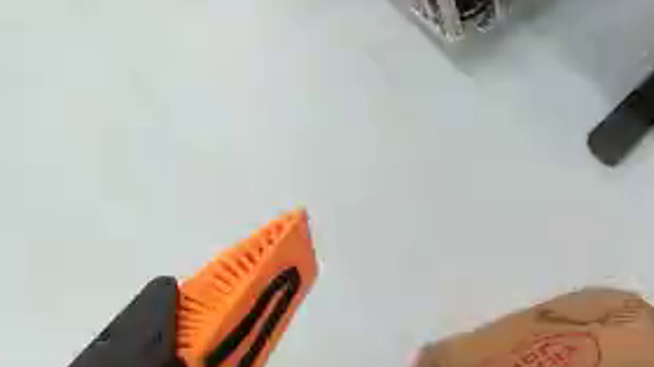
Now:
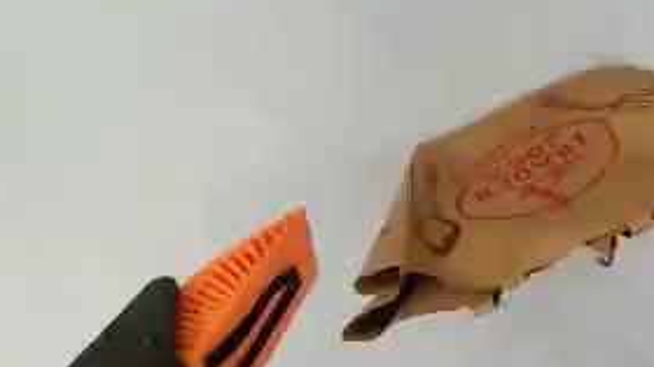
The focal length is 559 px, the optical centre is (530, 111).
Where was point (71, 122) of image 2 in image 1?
[122, 291]
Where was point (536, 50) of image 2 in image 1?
[538, 268]
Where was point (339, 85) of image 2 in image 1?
[365, 282]
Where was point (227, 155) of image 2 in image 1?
hidden
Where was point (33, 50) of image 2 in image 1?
[112, 224]
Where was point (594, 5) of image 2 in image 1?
[590, 235]
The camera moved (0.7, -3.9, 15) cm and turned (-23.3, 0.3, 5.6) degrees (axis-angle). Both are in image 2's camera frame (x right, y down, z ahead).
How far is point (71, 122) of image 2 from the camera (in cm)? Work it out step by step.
Match in image 1: (122, 291)
Lens distortion: small
Without the rotation = (122, 291) rotated by (23.3, -0.3, -5.6) degrees = (149, 95)
Parallax in x = 149 - 71 = 78 px
Pixels from centre = 149 - 530 = -381 px
Depth = (focal length · move right - pixels from centre · move ahead) / parallax = (559 · 0.7 - (-381) · 15) / 78 = (391.3 - (-5715)) / 78 = 6106.3 / 78 = 78.3 cm
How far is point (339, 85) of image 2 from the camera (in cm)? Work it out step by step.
Match in image 1: (365, 282)
Lens distortion: small
Without the rotation = (365, 282) rotated by (23.3, -0.3, -5.6) degrees = (375, 65)
Parallax in x = 375 - 339 = 36 px
Pixels from centre = 375 - 530 = -155 px
Depth = (focal length · move right - pixels from centre · move ahead) / parallax = (559 · 0.7 - (-155) · 15) / 36 = (391.3 - (-2325)) / 36 = 2716.3 / 36 = 75.5 cm
